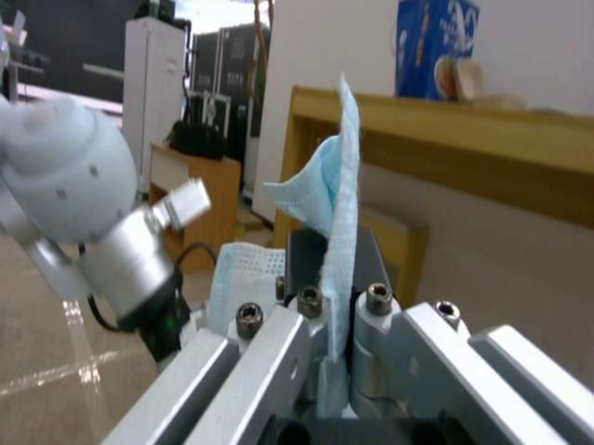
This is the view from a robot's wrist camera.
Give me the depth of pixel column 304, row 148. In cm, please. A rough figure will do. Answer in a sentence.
Seen from the camera, pixel column 304, row 148 lies at a depth of 159 cm.
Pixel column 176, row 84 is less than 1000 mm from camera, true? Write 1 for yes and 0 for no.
0
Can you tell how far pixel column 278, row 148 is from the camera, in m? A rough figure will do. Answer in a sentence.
Pixel column 278, row 148 sits 2.30 m from the camera.
